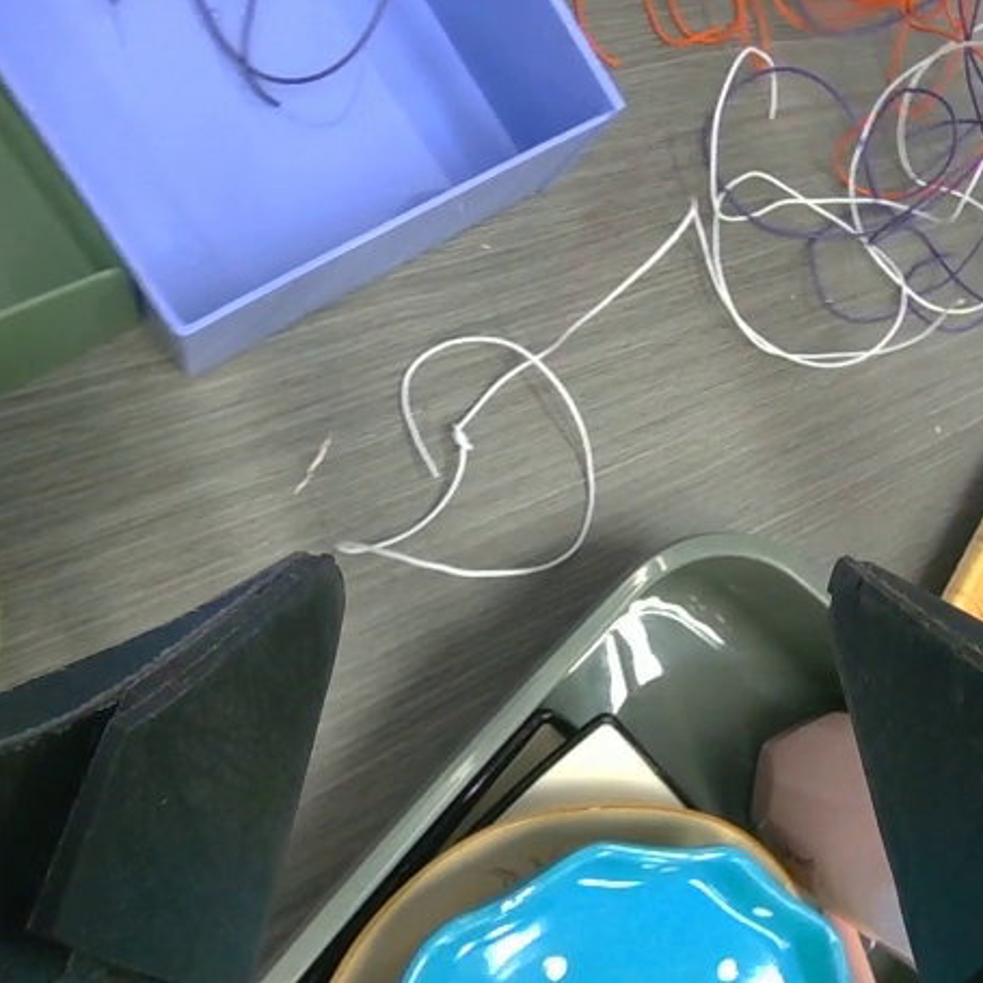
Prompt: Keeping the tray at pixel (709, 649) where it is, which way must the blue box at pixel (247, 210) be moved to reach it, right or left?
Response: right

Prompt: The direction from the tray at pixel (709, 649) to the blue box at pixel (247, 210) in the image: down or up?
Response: up

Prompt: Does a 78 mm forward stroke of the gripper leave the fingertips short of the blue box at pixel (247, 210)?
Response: yes

